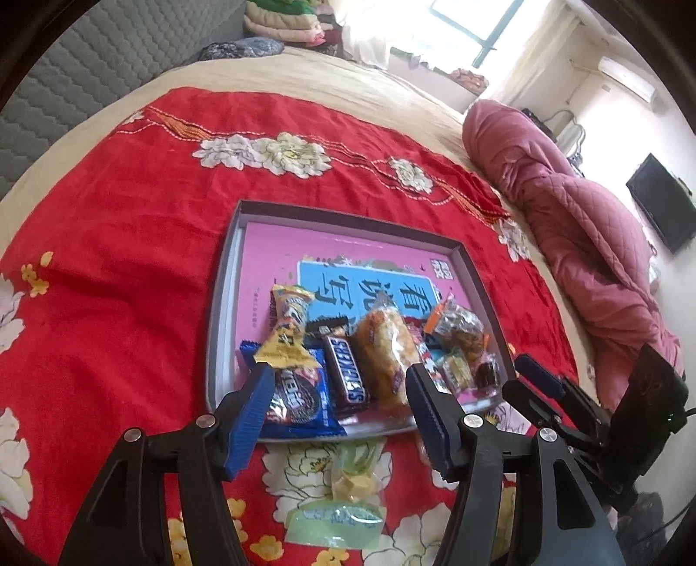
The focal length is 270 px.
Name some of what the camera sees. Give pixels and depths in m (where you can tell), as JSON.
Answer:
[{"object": "grey tray", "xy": [222, 296], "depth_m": 0.206}, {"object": "yellow wrapper", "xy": [286, 336], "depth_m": 0.160}, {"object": "orange puffed pack", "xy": [386, 353], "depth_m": 0.194}, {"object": "pink quilt", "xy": [579, 227]}, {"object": "green packet", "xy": [344, 510], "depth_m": 0.157}, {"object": "blue cookie pack", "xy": [301, 401], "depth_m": 0.172}]

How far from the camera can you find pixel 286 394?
171 millimetres

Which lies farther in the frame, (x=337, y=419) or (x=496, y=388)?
(x=496, y=388)

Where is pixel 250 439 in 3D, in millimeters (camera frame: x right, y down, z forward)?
(-32, 50, 81)

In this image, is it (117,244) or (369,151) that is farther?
(369,151)

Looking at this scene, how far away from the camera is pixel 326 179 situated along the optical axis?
352 millimetres

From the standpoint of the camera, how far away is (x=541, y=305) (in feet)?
1.364

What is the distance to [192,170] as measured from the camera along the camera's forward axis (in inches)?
11.02

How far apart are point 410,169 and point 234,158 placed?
32.5 centimetres

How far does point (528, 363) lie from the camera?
189 mm

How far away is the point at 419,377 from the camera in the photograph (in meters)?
0.105

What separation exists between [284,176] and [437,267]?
0.241 m

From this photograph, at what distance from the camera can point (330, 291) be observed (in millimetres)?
263

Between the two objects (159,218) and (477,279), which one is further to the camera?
(477,279)

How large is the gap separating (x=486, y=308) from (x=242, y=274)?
0.286 meters

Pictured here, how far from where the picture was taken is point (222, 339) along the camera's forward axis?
19.3cm

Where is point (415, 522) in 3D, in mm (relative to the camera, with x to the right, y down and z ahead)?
(62, 190, 163)

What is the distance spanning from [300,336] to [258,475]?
10.4 centimetres
